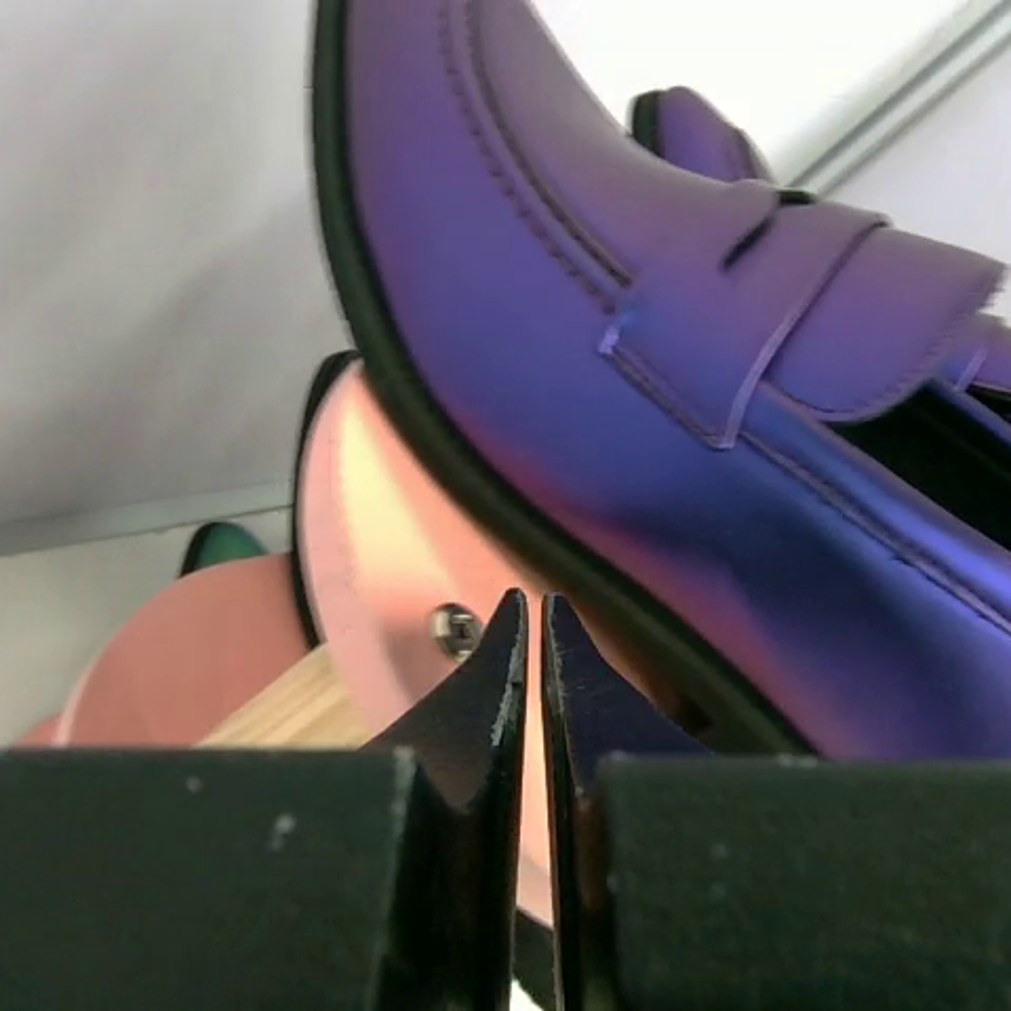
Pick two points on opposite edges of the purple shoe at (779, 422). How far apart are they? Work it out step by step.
Actual size ≈ 10.1 cm
Edges: (653, 653), (888, 227)
Apparent size = √((888 − 653)² + (653 − 227)²) = 487 px
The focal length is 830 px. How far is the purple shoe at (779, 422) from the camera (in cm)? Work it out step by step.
Distance from the camera = focal length × actual size / apparent size = 830 × 10.1 / 487 = 17.2 cm
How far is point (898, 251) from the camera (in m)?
0.17
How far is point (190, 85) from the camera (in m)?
0.28
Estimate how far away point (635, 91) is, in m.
0.42
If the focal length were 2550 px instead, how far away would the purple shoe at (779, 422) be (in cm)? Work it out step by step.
Distance from the camera = focal length × actual size / apparent size = 2550 × 10.1 / 487 = 52.9 cm
